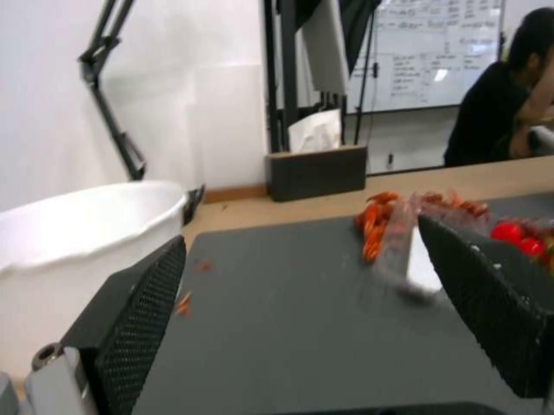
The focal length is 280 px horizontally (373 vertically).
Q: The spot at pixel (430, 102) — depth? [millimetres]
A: Approx. 2648 mm.
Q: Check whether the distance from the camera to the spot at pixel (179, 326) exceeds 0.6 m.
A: No.
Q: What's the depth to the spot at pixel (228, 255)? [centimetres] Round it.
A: Approx. 43 cm.
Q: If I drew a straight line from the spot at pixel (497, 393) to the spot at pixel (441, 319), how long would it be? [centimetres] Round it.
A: Approx. 7 cm.
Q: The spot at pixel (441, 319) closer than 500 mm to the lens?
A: Yes.
